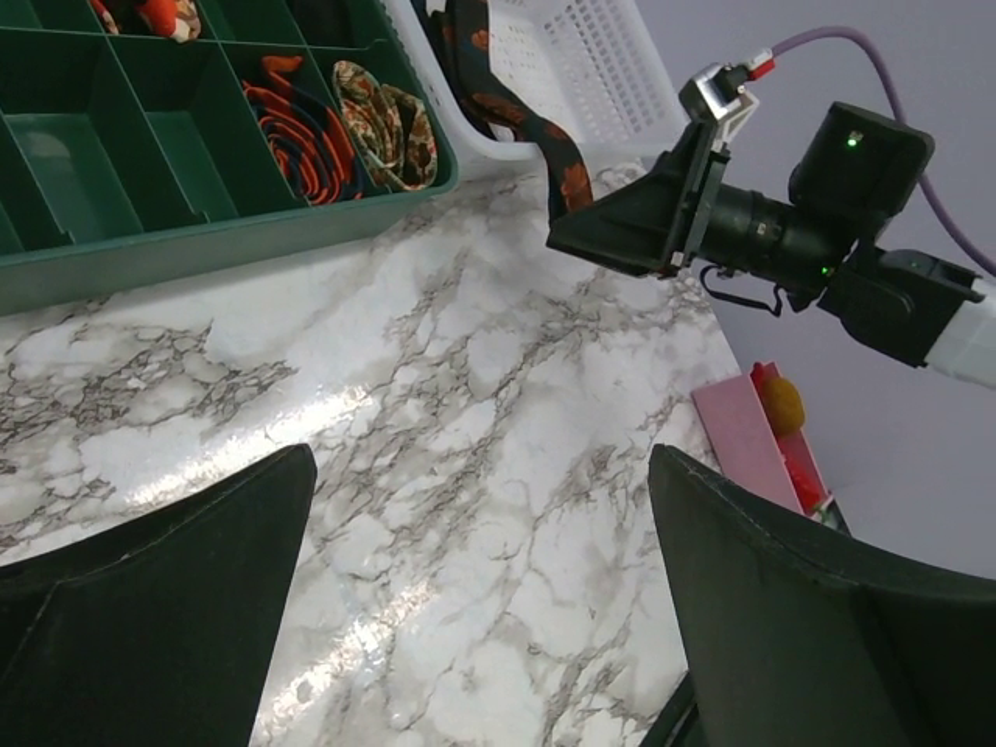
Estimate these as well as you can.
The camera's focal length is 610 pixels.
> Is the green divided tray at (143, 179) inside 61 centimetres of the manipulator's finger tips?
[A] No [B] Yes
B
